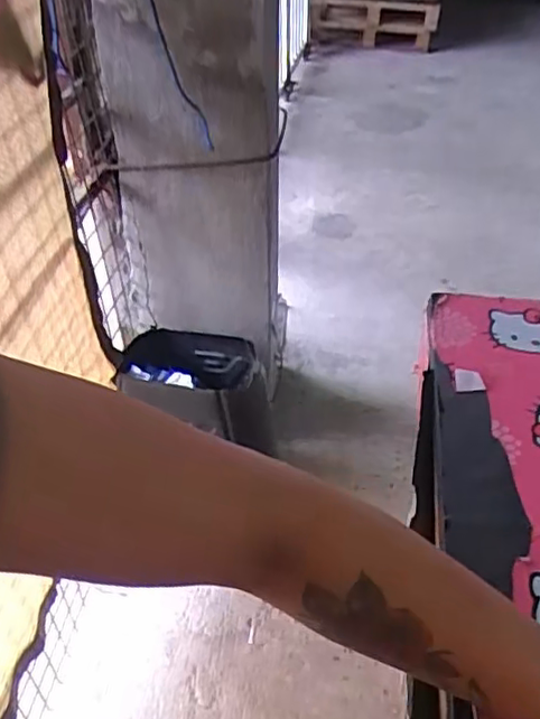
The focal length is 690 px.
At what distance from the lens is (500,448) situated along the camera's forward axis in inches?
20.97

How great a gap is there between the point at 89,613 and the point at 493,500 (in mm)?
1156

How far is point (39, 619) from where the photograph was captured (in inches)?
46.82

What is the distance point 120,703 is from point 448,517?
1.04 metres

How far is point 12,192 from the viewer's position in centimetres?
108.1

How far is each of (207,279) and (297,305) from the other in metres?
0.88

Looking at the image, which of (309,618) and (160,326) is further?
(160,326)

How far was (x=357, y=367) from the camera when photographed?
6.942 feet

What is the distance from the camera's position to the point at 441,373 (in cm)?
59.9

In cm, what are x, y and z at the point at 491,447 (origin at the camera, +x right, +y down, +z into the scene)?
(17.5, 7.0, 53.3)

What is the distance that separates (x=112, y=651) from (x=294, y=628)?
1.212 ft

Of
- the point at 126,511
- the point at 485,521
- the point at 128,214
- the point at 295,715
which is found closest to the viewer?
the point at 126,511

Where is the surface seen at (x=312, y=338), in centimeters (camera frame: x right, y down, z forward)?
(14.0, -6.0, 229.8)

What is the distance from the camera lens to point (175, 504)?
0.983 ft

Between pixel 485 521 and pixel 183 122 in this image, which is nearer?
pixel 485 521

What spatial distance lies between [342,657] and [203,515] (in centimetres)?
113.7

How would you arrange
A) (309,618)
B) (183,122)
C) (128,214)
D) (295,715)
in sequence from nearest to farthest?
(309,618) → (295,715) → (183,122) → (128,214)

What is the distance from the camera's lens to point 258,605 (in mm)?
1395

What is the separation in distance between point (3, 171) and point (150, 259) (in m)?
0.55

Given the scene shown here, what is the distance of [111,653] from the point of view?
133.6 cm

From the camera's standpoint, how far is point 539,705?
31.2cm

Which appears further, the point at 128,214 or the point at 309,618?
the point at 128,214

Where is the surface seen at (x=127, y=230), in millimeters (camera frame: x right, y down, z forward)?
(-302, -267, 1549)
